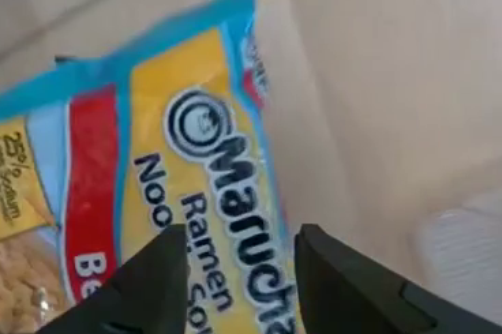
Shift the hand to face the blue-edged maruchan packet seen at x=182, y=202: how much over and up or down, in cm? left 2 centimetres, then up 0 centimetres
Along the approach axis only, how far from the fingertips to the blue-edged maruchan packet seen at x=182, y=202, in cm? 3 centimetres
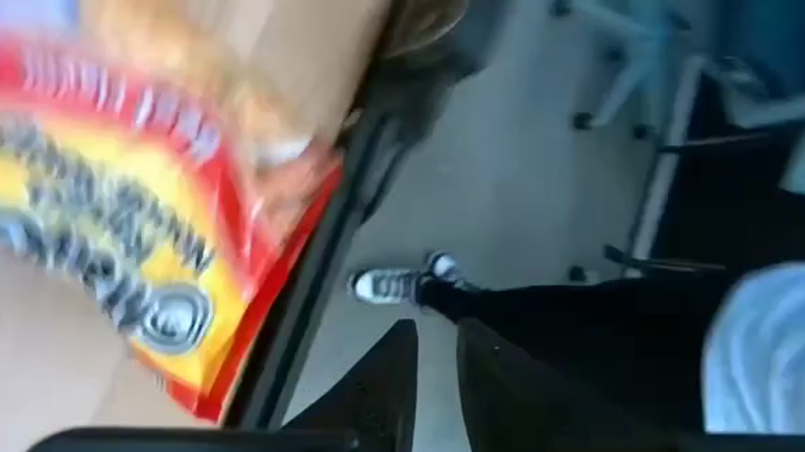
Shift the hand to face the packet seen at x=123, y=210: how much over and up or down, in cm? left 9 centimetres, then up 2 centimetres
Along the approach axis only, how far from the fingertips to the packet seen at x=123, y=210, in cm? 3 centimetres
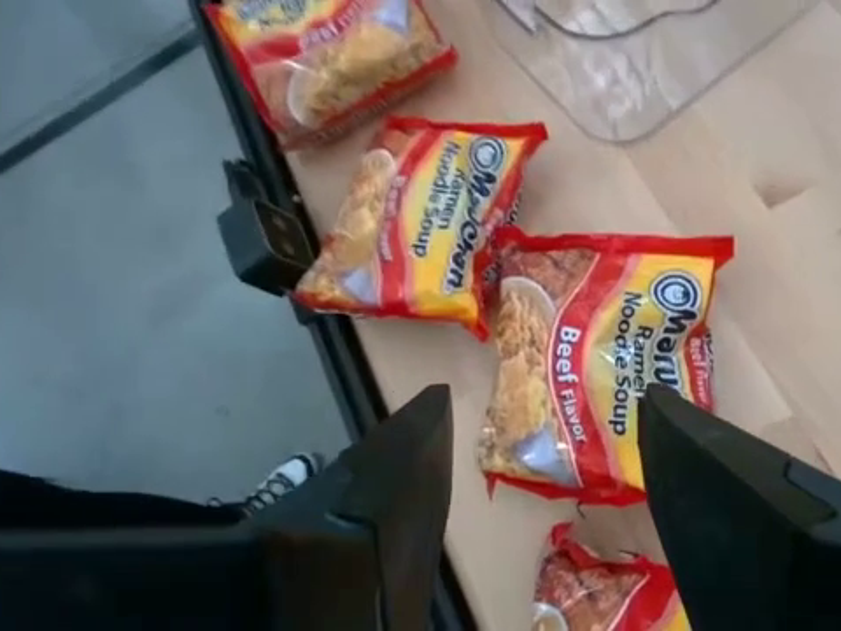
Along the approach axis only, how far from the fingertips to the red beef-flavor packet seen at x=603, y=358, in cm? 14 centimetres
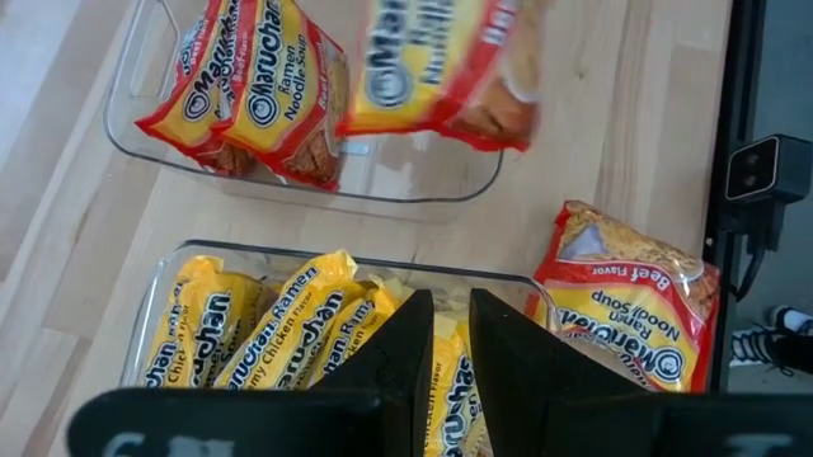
Along the approach axis only, how far from the fingertips to the yellow packets seen at x=273, y=337, in cm? 10 centimetres
